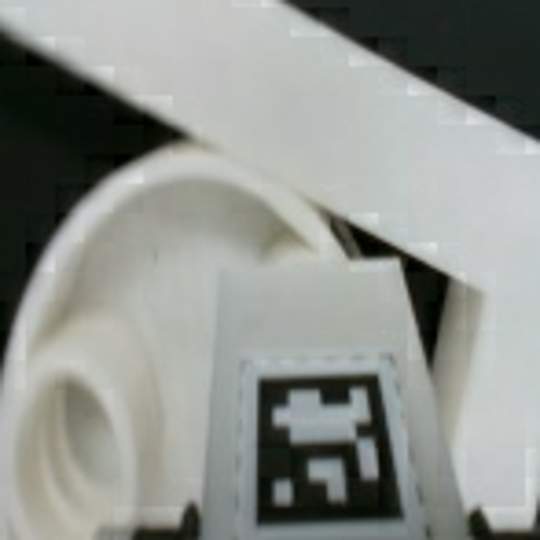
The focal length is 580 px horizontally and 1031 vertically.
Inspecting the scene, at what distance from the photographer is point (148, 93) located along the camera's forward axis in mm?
126

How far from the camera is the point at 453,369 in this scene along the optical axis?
13.6 centimetres

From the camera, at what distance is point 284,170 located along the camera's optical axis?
125 mm

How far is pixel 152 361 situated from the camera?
156 mm

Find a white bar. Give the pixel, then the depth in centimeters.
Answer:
(321,90), 12.1 centimeters

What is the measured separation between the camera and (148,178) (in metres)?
0.13

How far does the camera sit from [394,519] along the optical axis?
2.82 inches

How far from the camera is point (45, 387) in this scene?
5.73 inches

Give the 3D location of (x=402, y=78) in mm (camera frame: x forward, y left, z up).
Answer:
(120, -28, 22)

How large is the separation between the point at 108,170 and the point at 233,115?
0.05 metres

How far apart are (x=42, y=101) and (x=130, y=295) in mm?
38

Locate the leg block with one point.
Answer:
(328, 450)

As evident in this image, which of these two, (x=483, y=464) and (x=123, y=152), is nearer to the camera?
(x=483, y=464)

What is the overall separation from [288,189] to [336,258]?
0.045 feet

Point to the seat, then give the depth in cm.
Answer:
(108, 376), 14.3 cm

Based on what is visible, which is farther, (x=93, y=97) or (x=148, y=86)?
(x=93, y=97)

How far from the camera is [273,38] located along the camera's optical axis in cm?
12.1

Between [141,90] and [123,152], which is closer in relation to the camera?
[141,90]

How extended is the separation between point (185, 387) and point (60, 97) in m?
0.05

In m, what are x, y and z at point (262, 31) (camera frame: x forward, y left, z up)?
(0.121, 0.002, 0.028)
